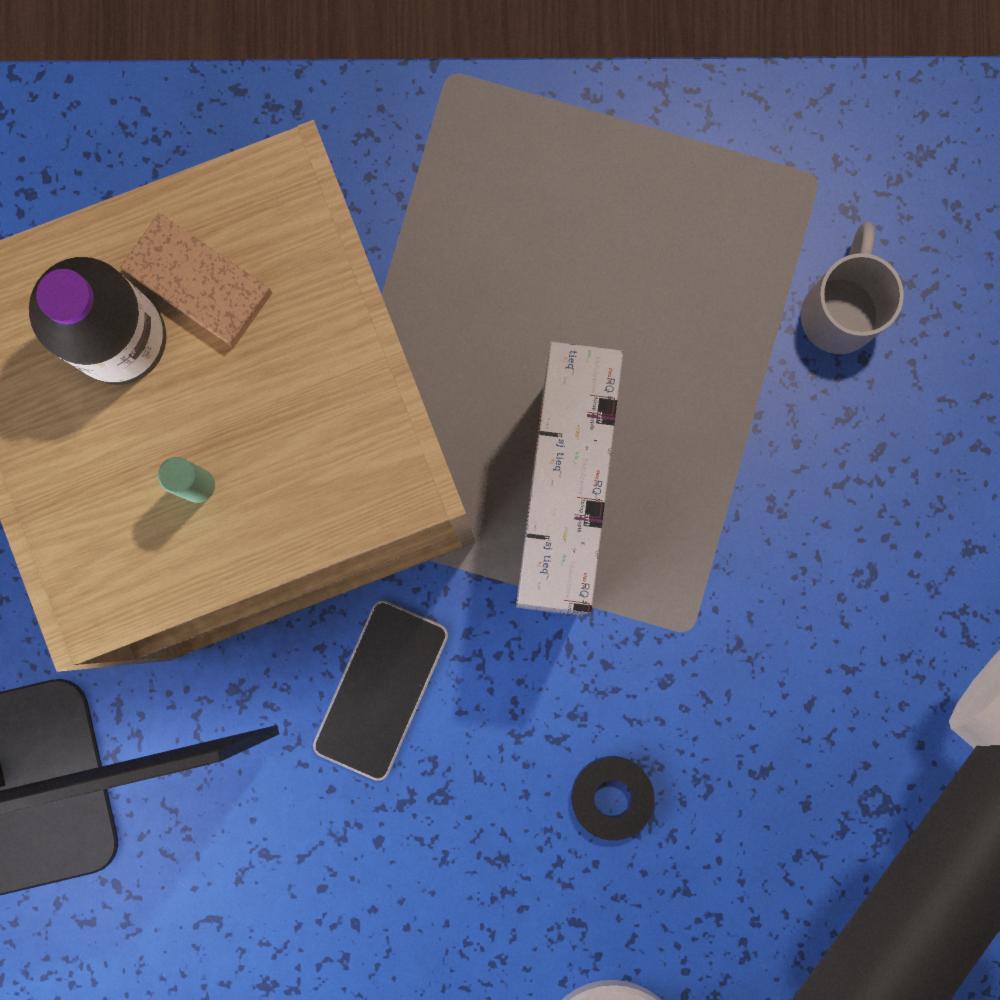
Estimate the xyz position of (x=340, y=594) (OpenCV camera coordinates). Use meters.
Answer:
(-0.138, 0.082, 1.751)

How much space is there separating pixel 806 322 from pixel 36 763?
76.4 cm

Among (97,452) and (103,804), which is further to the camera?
(103,804)

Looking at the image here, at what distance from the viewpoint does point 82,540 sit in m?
1.309

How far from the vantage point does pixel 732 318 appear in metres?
1.767

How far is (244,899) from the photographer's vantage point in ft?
5.695

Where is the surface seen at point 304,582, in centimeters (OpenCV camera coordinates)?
(-14.8, 6.2, 152.4)

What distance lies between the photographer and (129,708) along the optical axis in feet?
5.730

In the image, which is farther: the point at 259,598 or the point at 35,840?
the point at 35,840

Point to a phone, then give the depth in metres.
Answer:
(380, 690), 1.739 metres

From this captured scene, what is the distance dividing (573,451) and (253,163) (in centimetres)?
32.2

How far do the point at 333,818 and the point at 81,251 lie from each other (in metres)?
0.619

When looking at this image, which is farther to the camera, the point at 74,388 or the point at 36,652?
the point at 36,652

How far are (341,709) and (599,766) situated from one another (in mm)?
227

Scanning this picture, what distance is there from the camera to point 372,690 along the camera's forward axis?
1.739 meters

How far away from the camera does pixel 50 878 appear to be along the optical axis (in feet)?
5.667

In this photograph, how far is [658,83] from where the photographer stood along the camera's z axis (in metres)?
1.781

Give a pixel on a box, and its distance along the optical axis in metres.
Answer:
(196, 279), 1.300 metres

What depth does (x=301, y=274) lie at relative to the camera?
132.0 cm
